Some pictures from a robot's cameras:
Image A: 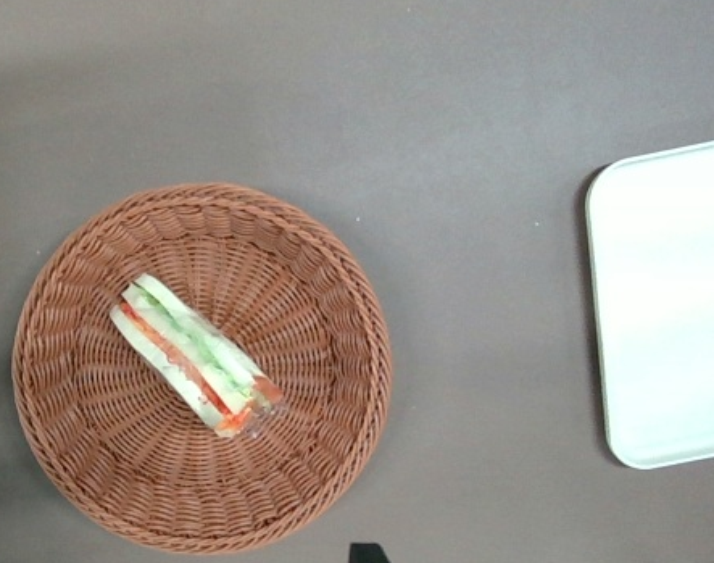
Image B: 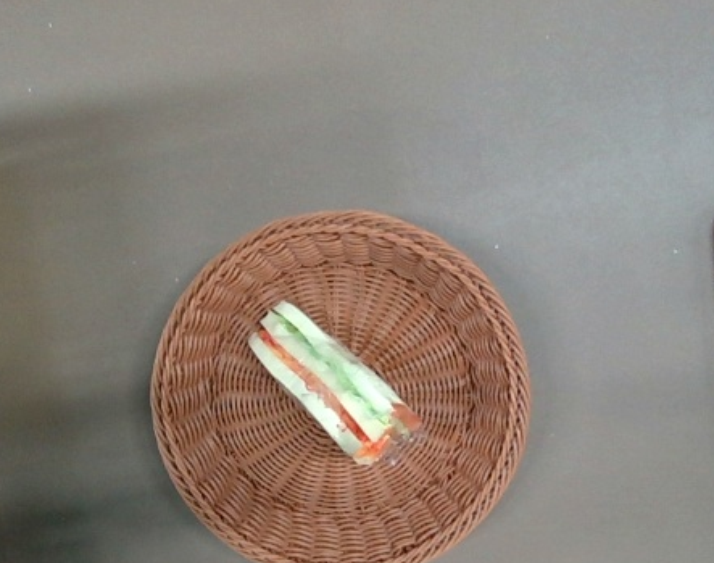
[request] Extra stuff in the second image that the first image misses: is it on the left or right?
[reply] left
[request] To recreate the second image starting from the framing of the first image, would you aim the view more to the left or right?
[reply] left
